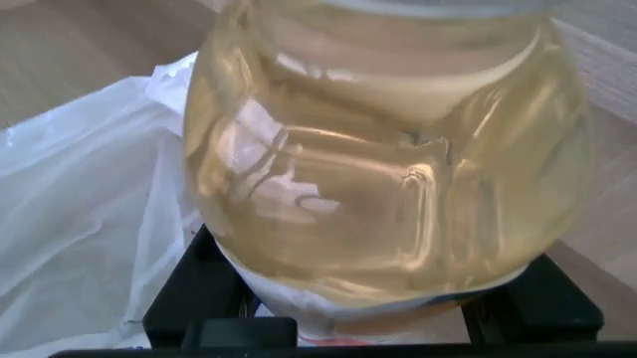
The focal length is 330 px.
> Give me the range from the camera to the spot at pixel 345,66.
18.5 centimeters
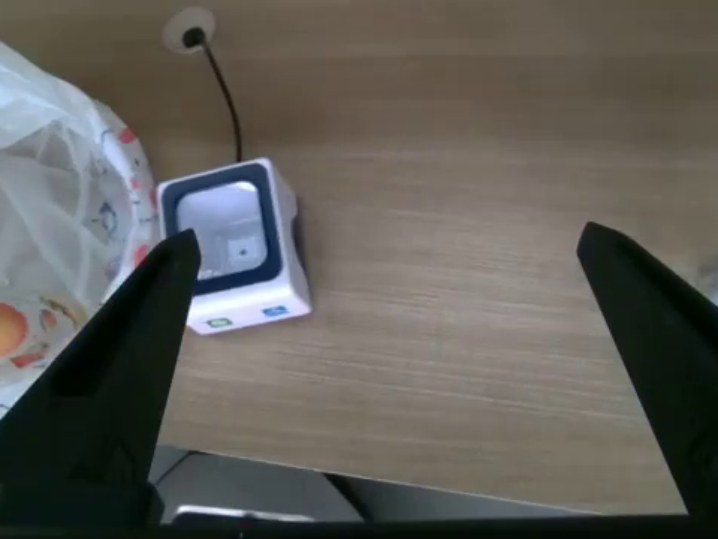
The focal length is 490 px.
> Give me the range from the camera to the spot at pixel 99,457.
7.2 centimeters
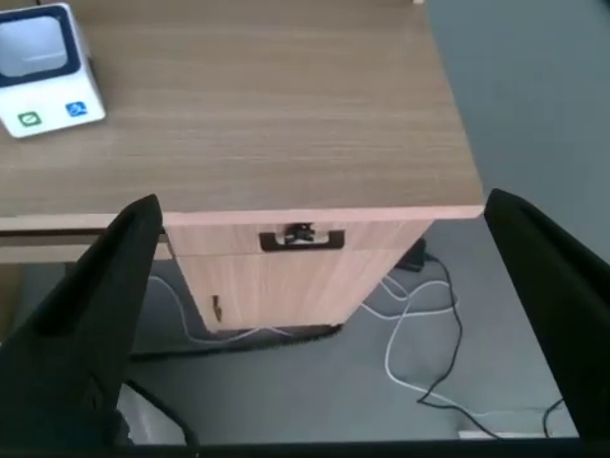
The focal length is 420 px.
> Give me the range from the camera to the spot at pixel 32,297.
36.7 centimeters
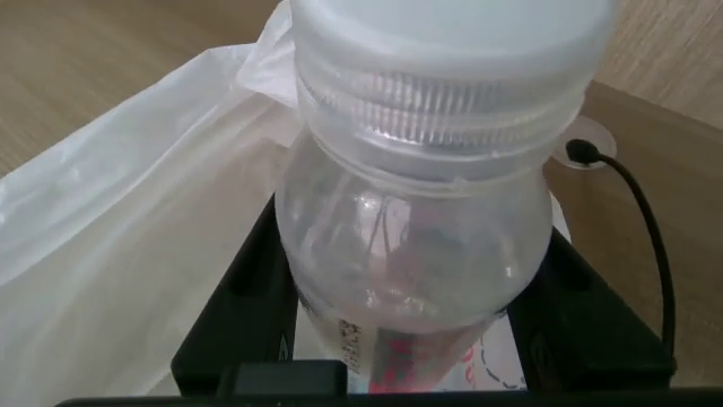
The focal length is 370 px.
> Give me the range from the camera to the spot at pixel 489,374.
21.1 centimeters
